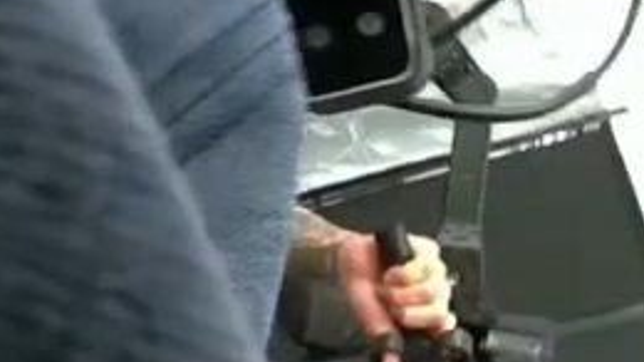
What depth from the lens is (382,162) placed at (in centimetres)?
252.9

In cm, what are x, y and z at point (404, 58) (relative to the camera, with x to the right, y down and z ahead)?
(2.6, -4.0, 28.5)

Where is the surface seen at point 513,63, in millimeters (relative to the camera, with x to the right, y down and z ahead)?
(565, -350, 2668)

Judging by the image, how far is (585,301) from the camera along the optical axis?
2307 millimetres

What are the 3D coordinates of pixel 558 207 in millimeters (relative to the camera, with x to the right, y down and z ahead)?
(649, 81, 2446)

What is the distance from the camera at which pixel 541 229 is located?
2412 millimetres

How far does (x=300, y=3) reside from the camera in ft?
0.93

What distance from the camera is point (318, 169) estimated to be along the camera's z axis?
2.59 m

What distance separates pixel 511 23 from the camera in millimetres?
2747

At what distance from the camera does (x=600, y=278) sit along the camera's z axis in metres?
2.34

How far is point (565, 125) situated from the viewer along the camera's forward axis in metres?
2.59

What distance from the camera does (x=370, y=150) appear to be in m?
2.57
